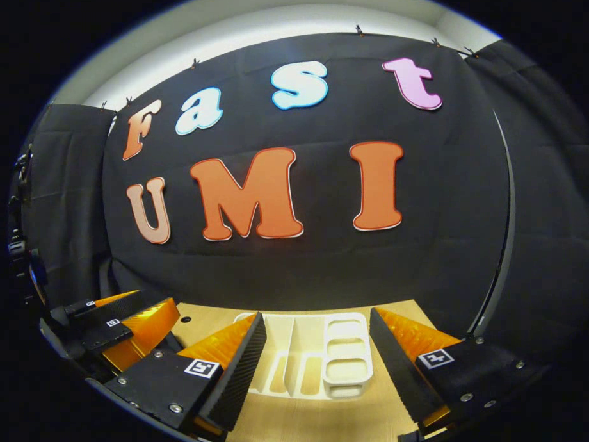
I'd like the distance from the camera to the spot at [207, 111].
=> 55.9 cm
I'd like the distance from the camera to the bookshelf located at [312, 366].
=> 42.6 cm
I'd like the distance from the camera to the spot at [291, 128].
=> 52.4 cm
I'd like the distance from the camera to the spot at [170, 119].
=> 59.0 cm
